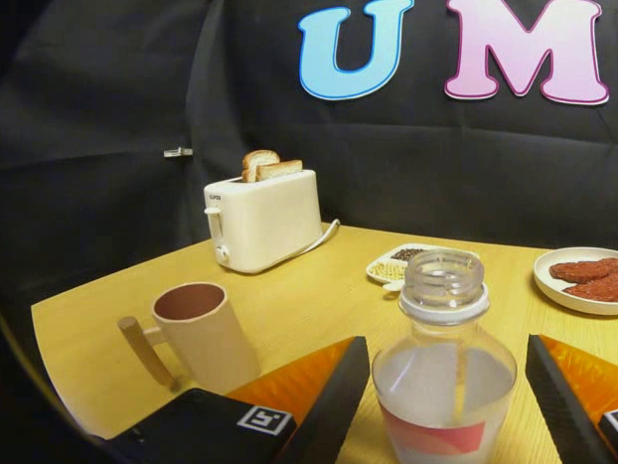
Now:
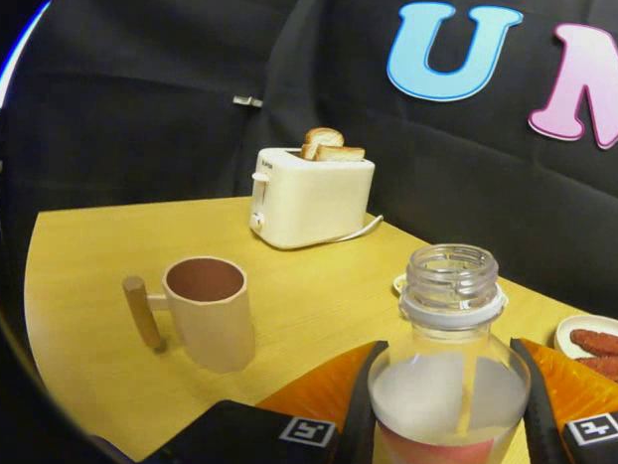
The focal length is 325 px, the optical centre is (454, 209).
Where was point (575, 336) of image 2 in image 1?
[555, 271]
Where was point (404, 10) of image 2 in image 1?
[303, 22]
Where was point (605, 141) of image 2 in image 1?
[520, 89]
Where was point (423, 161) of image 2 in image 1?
[358, 156]
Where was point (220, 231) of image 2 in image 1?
[192, 274]
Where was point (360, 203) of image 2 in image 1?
[312, 210]
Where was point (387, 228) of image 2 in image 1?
[346, 229]
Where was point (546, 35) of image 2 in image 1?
[440, 10]
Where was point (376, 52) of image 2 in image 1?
[285, 69]
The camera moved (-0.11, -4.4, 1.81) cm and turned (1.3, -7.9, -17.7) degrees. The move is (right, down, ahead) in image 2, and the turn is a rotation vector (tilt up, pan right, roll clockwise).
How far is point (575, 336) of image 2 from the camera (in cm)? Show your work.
Match in image 1: (555, 271)
Lens distortion: too large to triangulate
Estimated depth: about 44.2 cm
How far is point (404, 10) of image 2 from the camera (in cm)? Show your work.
Match in image 1: (303, 22)
Lens distortion: too large to triangulate
Estimated depth: about 72.2 cm
